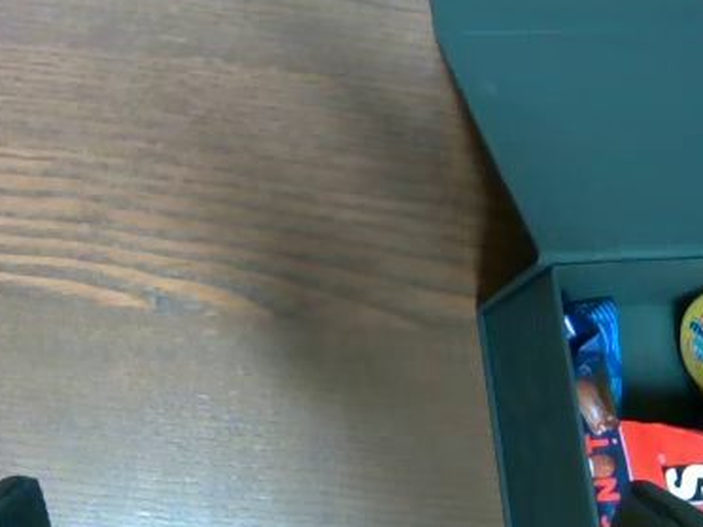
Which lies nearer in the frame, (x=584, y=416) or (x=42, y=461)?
(x=584, y=416)

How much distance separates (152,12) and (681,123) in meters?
0.291

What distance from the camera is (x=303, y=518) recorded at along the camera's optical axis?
0.921 ft

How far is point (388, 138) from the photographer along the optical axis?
0.345 m

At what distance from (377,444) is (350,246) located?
0.333 ft

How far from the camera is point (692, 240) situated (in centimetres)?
26.0

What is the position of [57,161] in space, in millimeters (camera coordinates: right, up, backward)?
(-154, 53, -316)

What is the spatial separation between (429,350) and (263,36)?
199 mm

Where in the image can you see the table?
[0,180]

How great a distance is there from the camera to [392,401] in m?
0.302

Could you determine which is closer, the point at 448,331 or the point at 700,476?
the point at 700,476

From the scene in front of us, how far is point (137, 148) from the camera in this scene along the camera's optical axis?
1.063 feet

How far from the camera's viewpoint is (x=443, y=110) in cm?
35.4

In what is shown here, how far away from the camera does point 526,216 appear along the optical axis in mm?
264

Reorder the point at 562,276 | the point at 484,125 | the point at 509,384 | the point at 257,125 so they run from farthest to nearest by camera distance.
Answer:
the point at 257,125 → the point at 484,125 → the point at 509,384 → the point at 562,276

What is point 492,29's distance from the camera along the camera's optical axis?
375 mm

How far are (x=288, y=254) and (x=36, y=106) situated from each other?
6.18 inches

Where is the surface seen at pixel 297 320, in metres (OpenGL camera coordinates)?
(-0.027, -0.029, -0.308)
